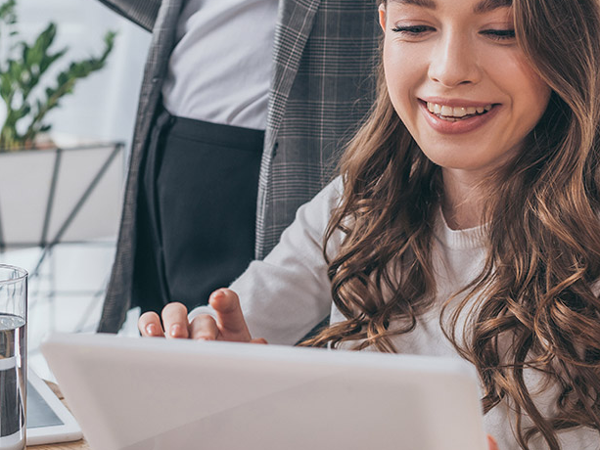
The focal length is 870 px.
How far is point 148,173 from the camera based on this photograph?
5.44 feet

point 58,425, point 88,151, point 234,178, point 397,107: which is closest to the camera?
point 58,425

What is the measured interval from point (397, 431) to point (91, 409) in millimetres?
217

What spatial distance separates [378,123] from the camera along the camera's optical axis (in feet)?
3.97

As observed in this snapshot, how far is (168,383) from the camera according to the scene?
0.58 meters

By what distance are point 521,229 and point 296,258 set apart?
0.36 m

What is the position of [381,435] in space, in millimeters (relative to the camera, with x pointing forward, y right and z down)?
(566, 52, 135)

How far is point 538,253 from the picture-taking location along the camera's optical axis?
1.00 m

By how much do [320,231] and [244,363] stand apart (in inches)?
28.7

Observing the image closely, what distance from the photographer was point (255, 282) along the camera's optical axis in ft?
4.05

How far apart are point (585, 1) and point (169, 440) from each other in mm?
666

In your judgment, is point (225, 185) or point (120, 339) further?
point (225, 185)

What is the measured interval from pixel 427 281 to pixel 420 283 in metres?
0.01

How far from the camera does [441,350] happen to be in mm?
1060

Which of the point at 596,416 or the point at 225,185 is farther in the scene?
the point at 225,185

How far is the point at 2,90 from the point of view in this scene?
2.57m

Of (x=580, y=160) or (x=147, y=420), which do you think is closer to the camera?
(x=147, y=420)

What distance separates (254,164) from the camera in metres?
1.57

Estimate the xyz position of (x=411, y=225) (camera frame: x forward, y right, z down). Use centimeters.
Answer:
(115, 15, 0)

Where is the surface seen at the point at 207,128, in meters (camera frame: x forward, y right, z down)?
(1.59, -0.17, -0.18)

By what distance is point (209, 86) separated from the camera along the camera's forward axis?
5.24 feet

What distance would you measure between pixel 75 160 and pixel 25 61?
13.3 inches

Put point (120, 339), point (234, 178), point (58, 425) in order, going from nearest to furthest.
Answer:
point (120, 339) → point (58, 425) → point (234, 178)
